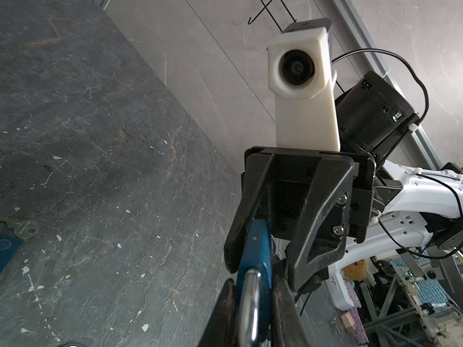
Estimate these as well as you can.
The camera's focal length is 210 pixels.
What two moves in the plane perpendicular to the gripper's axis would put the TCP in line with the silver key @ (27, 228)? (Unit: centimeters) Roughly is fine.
23 cm left; 5 cm down.
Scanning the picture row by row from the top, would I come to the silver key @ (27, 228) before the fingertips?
Yes.
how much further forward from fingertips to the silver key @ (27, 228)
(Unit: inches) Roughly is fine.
About 4 in.
